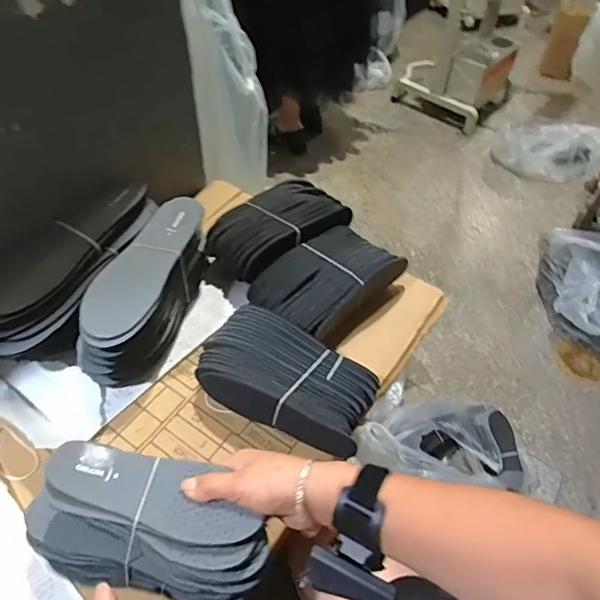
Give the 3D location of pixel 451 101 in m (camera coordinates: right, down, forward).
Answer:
(0.667, -0.879, 2.177)

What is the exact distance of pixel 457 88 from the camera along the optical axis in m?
2.171

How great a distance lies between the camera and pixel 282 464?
1.268 feet

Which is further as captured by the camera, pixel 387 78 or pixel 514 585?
pixel 387 78

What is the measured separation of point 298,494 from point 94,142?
1.604 feet

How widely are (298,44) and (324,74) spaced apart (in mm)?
158

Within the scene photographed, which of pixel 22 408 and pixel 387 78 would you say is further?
pixel 387 78

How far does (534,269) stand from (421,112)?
111.6 cm

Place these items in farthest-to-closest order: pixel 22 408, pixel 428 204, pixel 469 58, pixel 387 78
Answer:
pixel 387 78 → pixel 469 58 → pixel 428 204 → pixel 22 408

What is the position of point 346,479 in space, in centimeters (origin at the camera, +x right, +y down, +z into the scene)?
(3.5, 13.6, 37.2)

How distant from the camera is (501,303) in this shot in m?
1.540

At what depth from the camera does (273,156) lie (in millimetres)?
1950

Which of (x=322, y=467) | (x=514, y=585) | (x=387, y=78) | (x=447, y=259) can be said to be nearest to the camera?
(x=514, y=585)

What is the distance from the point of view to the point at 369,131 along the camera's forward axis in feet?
7.122

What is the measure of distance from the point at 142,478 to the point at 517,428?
1071mm

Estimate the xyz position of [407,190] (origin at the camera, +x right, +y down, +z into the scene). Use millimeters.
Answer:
(405, -410, 1847)

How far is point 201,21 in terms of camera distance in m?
0.766

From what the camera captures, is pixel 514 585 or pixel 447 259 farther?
pixel 447 259

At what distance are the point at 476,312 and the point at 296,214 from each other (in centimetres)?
99.5

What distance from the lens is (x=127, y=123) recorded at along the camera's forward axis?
65.1 cm

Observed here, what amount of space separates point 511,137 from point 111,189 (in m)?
1.869

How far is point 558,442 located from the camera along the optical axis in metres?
1.227

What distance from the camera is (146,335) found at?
55.2cm
